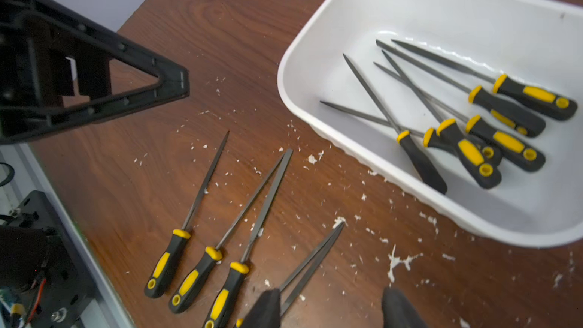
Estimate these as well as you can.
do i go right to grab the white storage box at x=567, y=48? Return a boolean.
True
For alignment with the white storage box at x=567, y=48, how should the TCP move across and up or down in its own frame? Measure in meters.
0.183 meters to the right; 0.074 meters up
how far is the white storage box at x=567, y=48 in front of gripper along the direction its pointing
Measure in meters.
0.141 meters
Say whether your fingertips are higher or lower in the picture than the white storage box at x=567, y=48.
Lower
